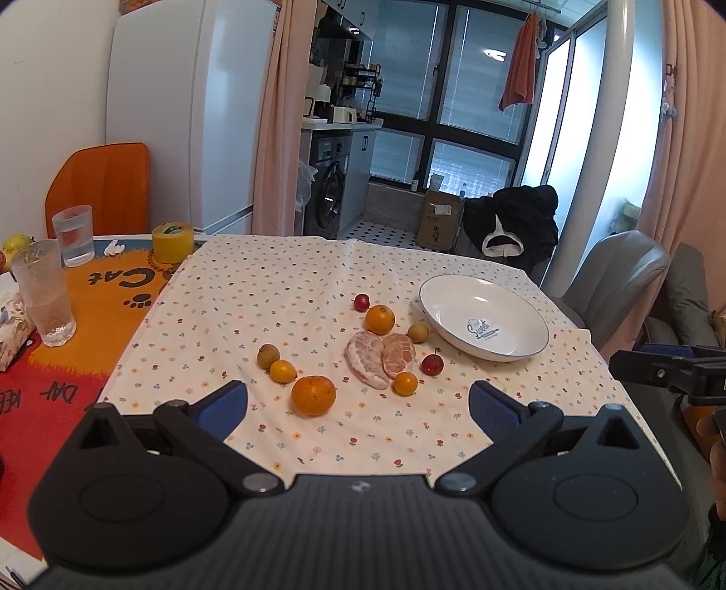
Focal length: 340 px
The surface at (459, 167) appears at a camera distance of 276 centimeters.
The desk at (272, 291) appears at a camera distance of 50 centimeters.
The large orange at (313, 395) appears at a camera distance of 30 centimeters.
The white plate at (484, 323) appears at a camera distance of 51 centimeters.
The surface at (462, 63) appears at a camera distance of 226 centimeters.
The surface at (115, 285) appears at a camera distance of 45 centimeters.
